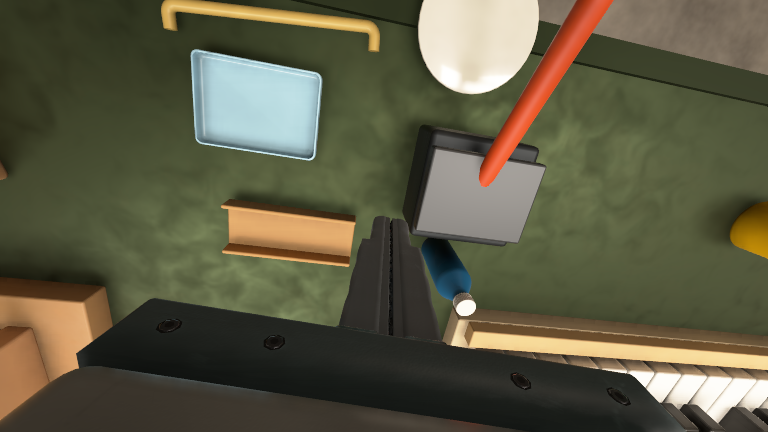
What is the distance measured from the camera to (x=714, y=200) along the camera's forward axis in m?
0.58

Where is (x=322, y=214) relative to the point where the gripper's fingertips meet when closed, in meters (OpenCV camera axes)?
(-0.110, -0.015, 0.297)

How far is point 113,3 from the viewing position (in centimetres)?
39.3

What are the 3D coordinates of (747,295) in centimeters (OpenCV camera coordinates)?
(84.2, 18.4, 67.5)

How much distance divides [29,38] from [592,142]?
34.19 inches

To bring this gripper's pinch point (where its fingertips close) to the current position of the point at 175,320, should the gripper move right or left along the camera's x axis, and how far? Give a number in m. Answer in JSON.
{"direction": "left", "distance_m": 0.052}

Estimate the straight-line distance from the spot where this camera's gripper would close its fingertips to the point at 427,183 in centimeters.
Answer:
19.7

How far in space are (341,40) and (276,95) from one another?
0.13 meters

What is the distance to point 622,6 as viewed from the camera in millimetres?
1184

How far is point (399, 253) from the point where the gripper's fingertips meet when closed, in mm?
60

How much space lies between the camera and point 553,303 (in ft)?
2.10

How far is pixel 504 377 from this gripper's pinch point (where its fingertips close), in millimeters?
143

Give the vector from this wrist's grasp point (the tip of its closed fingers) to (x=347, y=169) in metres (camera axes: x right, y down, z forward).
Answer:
(-0.066, -0.092, 0.291)

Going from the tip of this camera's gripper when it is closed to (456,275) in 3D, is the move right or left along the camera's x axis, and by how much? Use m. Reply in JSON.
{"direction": "right", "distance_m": 0.105}

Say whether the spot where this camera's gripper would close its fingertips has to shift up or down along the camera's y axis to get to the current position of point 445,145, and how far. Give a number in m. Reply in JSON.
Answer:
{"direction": "up", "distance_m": 0.108}

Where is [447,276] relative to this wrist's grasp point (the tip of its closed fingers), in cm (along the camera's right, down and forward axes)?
(9.2, 7.8, 22.9)

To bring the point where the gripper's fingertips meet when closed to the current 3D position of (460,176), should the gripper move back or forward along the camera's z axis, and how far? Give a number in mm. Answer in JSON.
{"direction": "forward", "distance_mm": 180}

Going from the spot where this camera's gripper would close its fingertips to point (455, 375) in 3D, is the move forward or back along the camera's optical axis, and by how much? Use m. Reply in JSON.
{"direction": "back", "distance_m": 0.141}

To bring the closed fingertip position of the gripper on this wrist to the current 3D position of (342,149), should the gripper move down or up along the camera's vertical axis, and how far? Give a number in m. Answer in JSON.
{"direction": "up", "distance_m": 0.123}

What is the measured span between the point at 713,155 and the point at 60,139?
1.11m
